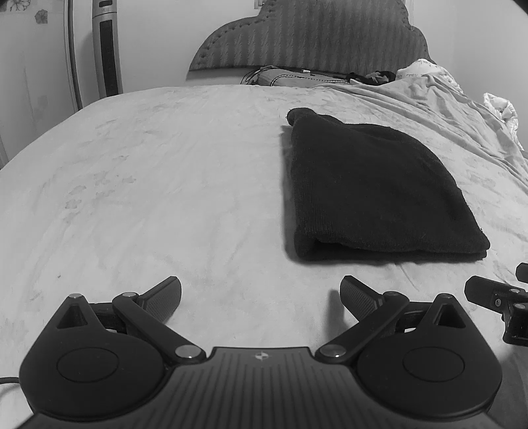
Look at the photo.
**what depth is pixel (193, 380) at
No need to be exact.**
2 in.

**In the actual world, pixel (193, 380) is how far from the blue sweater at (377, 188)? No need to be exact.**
8 in.

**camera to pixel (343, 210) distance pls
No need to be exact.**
7 in.

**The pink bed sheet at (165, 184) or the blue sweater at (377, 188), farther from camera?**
The pink bed sheet.

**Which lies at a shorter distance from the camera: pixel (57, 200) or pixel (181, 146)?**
Pixel (57, 200).

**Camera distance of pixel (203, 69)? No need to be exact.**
48 in.

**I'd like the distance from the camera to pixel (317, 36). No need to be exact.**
47 in.

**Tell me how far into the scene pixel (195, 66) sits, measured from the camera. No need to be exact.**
47 in.

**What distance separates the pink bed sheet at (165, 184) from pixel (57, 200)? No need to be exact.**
6 in.

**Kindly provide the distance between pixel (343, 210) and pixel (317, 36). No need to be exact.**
61 in.

